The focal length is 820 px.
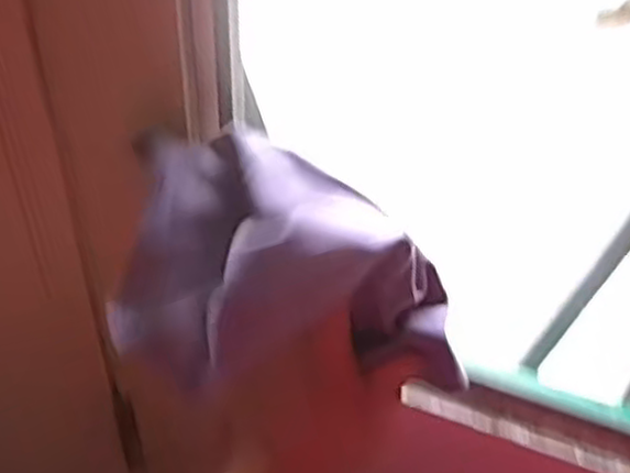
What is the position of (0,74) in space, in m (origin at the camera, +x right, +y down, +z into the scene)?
(-0.164, -0.084, 0.435)

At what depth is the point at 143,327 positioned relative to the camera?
38.2cm

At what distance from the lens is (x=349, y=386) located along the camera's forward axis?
44.9 cm

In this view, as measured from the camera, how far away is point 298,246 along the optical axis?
372 mm

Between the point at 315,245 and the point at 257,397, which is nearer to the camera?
the point at 315,245

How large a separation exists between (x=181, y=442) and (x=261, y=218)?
340mm

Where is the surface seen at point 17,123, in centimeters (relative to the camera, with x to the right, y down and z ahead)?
(-16.3, -6.2, 45.6)

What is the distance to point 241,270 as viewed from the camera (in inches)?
14.49

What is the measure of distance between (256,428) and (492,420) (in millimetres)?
139

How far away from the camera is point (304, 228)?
14.64 inches

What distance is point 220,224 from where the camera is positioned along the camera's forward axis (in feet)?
1.325

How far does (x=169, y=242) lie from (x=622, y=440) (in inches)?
11.04

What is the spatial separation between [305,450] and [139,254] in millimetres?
149

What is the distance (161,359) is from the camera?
38.6 centimetres

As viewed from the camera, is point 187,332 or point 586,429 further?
point 586,429

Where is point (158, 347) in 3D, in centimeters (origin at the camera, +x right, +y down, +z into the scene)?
(-7.2, 5.1, 38.5)

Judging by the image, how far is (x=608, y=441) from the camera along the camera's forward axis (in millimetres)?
469

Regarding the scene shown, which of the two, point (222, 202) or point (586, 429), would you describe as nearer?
point (222, 202)

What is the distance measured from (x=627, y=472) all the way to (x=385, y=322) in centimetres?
16.7

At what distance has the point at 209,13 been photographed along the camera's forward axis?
39.6cm
